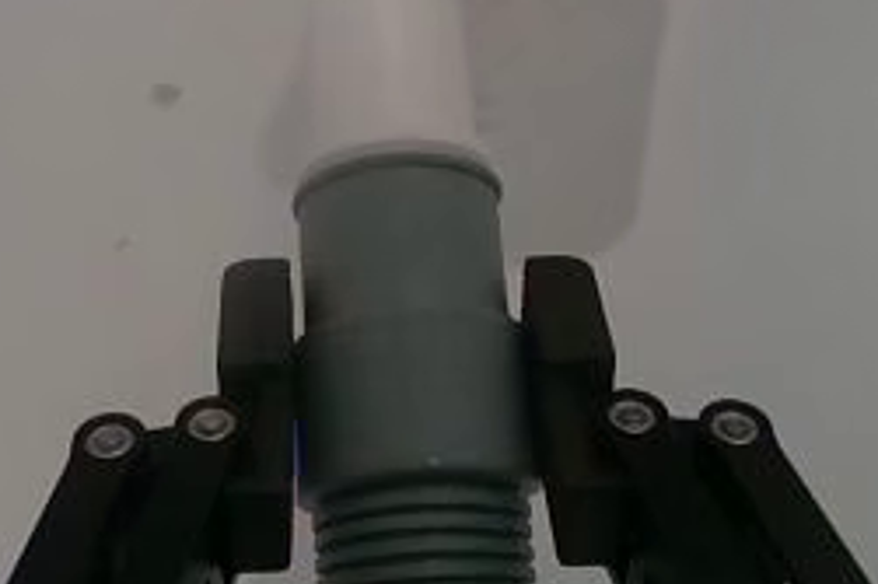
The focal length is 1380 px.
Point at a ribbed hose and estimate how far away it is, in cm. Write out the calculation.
Pixel: (421, 540)
Opposite edges: (316, 542), (529, 536)
Span in the image = √((529 − 316)² + (542 − 536)²) = 213 px
True span ≈ 2.1 cm
Depth = focal length × true span / span in the image = 1380 × 2.1 / 213 = 13.6 cm
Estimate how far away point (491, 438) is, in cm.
13.6
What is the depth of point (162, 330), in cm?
20.3
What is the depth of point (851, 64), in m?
0.197
